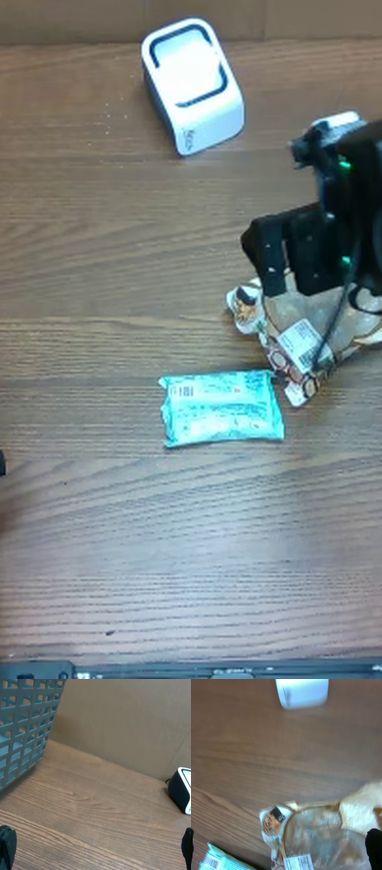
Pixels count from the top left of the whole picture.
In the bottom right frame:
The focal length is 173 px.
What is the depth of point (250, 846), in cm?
28.5
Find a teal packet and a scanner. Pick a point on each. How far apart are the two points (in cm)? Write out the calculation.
Teal packet: at (224, 861), depth ≈ 26.5 cm
Scanner: at (301, 692), depth ≈ 30.5 cm
Gap in the image plane ≈ 30.7 cm
Depth gap = 30.5 - 26.5 = 4.0 cm
Total distance = √(gap in the image plane² + depth gap²) = √(30.7² + 4.0²) = 31.0 cm
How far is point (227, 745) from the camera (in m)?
0.344
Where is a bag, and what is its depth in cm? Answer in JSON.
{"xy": [328, 835], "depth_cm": 24.4}
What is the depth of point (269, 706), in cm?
35.4
